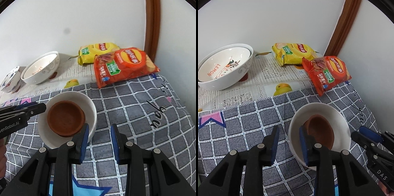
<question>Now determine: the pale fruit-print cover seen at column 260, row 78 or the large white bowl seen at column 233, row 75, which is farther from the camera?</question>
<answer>The pale fruit-print cover, it's more distant.</answer>
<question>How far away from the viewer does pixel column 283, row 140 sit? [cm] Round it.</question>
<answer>Maybe 17 centimeters.</answer>
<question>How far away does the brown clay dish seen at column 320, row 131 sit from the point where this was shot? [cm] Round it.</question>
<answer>Depth: 17 centimeters.</answer>
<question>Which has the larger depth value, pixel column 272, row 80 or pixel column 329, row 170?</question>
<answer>Pixel column 272, row 80, it's more distant.</answer>
